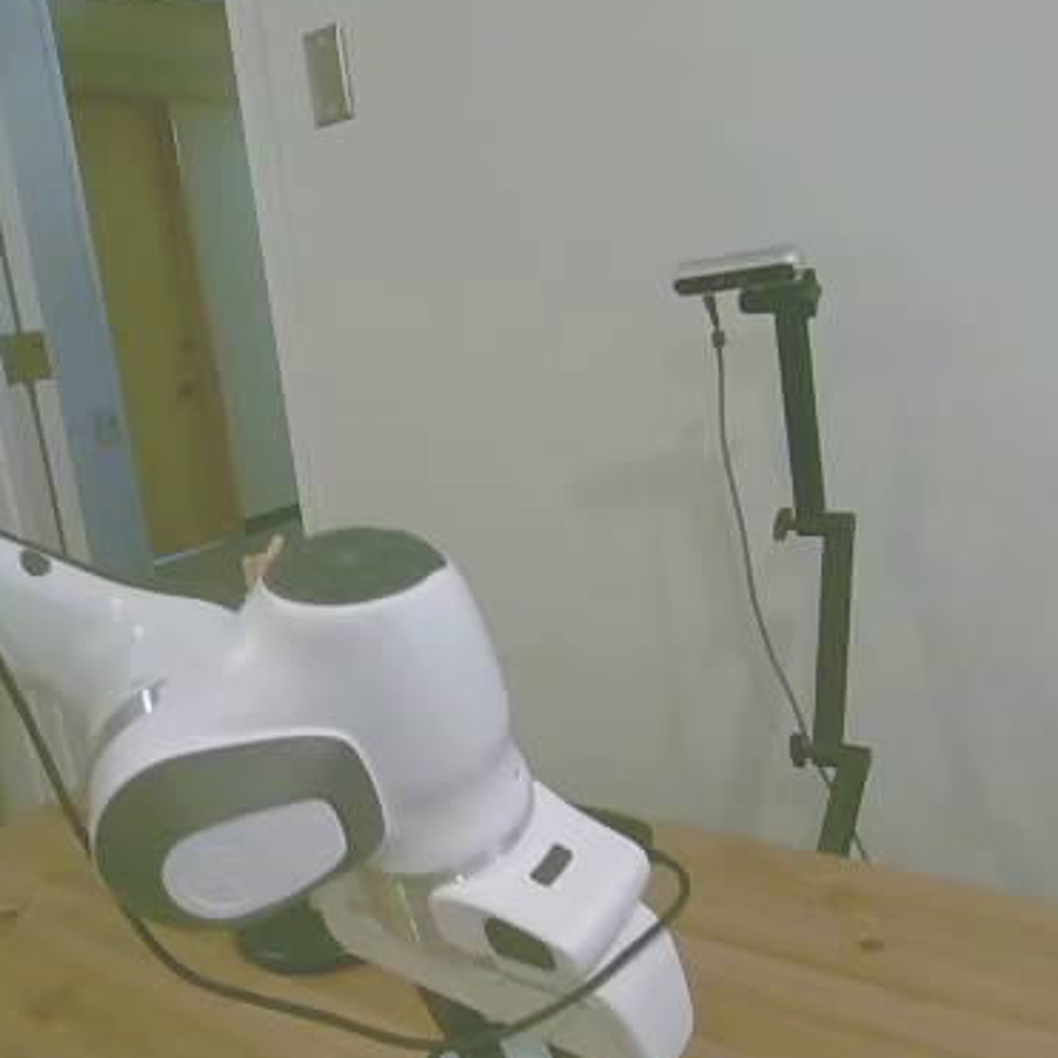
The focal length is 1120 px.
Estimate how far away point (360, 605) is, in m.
0.41
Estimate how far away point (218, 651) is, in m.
0.44
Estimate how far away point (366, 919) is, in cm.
56.9
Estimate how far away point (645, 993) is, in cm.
46.4
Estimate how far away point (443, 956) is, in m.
0.54
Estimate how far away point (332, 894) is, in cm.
57.6
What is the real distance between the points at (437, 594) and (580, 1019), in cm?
20.6
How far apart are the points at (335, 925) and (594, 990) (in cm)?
17.7
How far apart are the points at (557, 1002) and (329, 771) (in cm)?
16.8
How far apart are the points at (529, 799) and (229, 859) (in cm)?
13.6
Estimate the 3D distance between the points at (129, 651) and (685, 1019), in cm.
29.0
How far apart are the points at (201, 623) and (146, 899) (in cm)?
13.1
